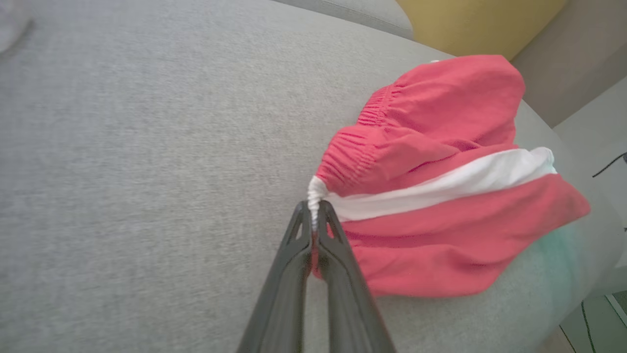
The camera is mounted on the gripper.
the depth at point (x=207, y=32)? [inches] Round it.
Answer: That's 8 inches.
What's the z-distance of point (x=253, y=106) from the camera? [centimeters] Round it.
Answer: It's roughly 17 centimeters from the lens.
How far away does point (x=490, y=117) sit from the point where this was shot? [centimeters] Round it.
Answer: That's 19 centimeters.
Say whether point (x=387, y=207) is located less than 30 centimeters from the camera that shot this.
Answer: Yep
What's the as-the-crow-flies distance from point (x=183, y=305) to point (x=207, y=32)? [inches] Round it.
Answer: My estimate is 8 inches.
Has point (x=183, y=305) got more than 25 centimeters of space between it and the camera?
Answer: Nope
